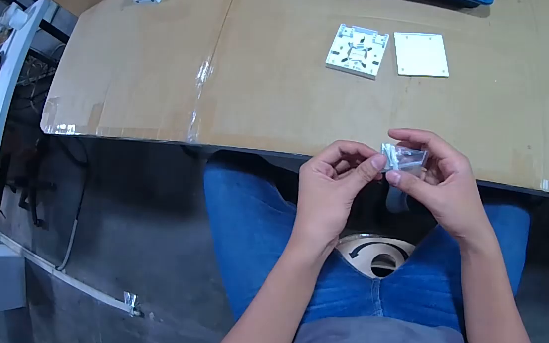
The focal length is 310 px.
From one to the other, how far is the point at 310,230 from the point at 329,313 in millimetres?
167

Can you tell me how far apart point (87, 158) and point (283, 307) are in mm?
1555

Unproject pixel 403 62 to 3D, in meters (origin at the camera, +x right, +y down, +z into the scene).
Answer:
(0.205, -0.184, 0.450)

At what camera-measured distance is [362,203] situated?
3.356ft

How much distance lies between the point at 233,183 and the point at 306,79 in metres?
0.240

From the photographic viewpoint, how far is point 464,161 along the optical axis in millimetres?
293

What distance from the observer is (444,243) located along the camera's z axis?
46.2 cm

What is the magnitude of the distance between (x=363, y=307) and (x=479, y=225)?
212mm

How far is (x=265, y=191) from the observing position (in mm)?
590

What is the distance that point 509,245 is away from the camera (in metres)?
0.387

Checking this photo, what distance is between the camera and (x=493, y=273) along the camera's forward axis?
0.909 ft

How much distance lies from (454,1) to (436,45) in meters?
0.130

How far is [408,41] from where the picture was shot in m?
0.454

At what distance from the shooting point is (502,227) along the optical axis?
0.407 metres

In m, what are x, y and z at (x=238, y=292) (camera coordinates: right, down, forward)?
(-0.067, 0.206, 0.498)

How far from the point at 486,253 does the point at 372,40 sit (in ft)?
1.246

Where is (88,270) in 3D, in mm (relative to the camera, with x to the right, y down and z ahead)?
(-1098, 529, 1467)

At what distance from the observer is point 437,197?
29.2 cm
